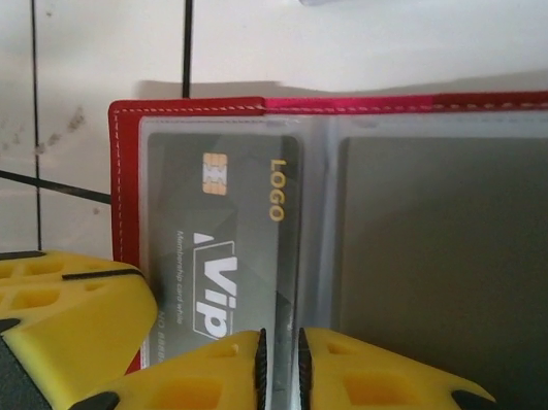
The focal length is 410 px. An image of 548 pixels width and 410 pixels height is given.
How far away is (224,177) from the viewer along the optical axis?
0.358 feet

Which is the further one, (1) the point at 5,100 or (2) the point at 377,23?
(1) the point at 5,100

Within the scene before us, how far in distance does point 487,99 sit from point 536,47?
0.042 ft

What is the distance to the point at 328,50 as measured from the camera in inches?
3.92

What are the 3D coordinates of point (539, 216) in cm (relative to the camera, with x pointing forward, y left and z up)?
(7.2, -4.8, -0.2)

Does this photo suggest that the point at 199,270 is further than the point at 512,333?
Yes

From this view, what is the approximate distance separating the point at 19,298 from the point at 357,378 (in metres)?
0.087

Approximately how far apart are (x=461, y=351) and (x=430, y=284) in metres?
0.014

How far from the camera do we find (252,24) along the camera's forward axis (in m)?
0.112

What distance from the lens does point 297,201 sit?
97mm

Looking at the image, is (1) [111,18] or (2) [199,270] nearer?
(2) [199,270]

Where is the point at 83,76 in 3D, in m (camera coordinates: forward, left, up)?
(0.161, 0.076, 0.051)

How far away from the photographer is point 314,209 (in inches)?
3.80

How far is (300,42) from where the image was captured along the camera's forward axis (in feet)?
0.340

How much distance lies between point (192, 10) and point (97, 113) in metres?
0.061

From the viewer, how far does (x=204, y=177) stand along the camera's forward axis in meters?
0.113

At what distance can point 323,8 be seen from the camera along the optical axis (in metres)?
0.099
